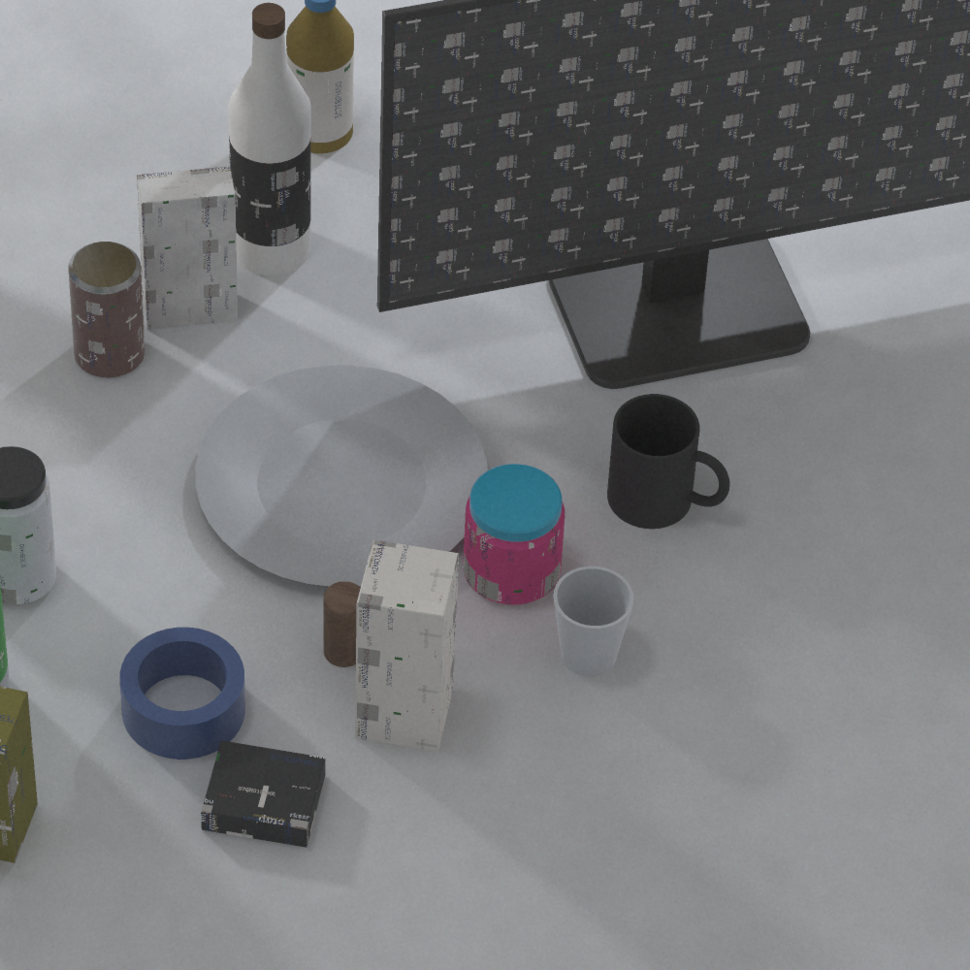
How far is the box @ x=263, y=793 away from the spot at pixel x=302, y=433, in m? 0.43 m
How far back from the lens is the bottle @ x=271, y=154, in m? 3.63 m
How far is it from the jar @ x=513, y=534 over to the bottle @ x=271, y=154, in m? 0.46 m
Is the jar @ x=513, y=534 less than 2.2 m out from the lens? no
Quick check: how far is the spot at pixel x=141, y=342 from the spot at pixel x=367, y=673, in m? 0.49 m
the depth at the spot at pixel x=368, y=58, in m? 3.95 m
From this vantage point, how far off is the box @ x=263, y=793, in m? 3.32 m
